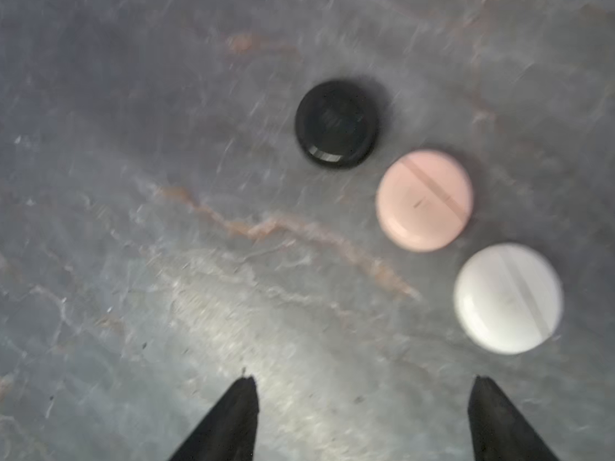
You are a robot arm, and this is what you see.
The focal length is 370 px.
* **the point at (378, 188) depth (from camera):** 21.3 cm
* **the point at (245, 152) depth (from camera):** 23.8 cm
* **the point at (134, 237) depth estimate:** 25.9 cm
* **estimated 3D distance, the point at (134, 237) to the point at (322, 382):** 14.6 cm
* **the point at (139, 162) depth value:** 26.0 cm
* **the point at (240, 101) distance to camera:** 23.9 cm
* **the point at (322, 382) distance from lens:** 22.1 cm
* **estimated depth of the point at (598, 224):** 17.7 cm
